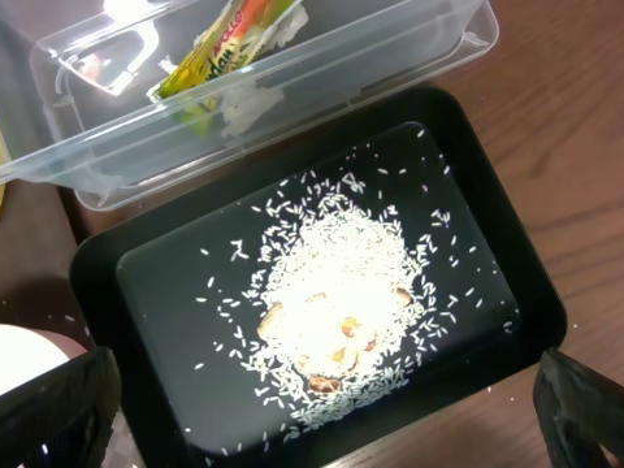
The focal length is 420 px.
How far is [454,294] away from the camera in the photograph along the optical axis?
0.948ft

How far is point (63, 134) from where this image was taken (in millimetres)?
308

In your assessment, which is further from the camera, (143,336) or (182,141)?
(143,336)

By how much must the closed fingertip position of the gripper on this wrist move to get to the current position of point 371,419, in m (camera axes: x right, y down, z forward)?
(0.037, 0.087, 0.181)

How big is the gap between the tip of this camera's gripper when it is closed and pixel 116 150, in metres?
0.195

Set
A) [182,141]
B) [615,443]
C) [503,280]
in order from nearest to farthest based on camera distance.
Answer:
[615,443] → [182,141] → [503,280]

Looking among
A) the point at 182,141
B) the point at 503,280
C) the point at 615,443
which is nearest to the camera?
the point at 615,443

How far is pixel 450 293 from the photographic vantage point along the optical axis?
0.949ft

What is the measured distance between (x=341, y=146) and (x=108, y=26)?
7.73 inches

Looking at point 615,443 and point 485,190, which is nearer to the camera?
point 615,443

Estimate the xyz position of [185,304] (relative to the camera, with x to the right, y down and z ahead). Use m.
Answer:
(-0.088, 0.049, 0.296)

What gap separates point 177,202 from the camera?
0.914ft

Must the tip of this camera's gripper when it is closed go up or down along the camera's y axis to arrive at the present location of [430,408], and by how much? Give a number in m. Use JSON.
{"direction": "down", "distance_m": 0.074}

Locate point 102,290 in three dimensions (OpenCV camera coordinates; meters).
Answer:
(-0.142, 0.038, 0.287)

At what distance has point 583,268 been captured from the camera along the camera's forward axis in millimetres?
289

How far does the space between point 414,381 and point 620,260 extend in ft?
0.551

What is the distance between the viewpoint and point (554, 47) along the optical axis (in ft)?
0.996

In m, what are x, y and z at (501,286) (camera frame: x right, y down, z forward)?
(0.131, 0.036, 0.288)

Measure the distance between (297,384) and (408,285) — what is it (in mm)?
102

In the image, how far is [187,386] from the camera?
0.956ft

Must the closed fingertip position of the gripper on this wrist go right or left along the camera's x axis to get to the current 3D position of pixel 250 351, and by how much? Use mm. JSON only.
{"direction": "left", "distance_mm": 44}

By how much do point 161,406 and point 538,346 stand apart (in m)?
0.251

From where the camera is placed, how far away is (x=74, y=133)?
0.311 metres

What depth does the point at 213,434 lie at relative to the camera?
0.288m

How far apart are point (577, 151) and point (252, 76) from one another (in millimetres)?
237

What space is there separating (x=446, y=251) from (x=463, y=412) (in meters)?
0.110

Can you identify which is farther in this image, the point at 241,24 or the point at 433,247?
the point at 433,247
